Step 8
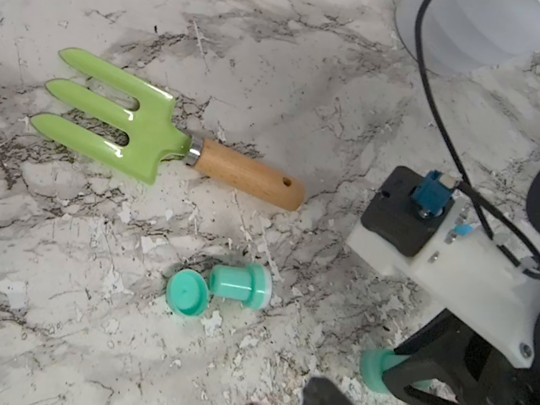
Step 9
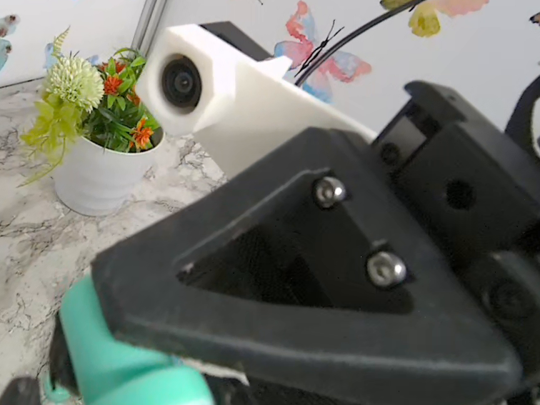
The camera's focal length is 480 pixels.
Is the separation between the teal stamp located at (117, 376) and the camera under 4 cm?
no

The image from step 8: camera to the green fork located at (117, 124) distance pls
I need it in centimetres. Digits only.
30

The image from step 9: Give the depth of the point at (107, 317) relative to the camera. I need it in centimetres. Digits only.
9

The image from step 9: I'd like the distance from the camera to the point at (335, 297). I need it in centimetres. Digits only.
12

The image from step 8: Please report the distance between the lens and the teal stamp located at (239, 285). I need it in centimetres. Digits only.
32

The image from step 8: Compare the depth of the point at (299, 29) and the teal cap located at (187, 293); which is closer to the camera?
teal cap located at (187, 293)

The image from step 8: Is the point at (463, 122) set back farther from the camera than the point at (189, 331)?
yes

